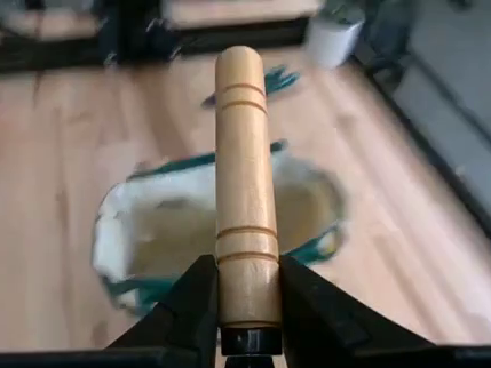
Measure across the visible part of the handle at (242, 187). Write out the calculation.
True size ≈ 1.7 cm
Endpoints: (217, 189), (273, 186)
Apparent size = sqrt((273 - 217)^2 + (189 - 186)^2) = 56 px
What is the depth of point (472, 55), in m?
2.271
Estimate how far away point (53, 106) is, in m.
0.560
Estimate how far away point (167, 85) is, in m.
0.605
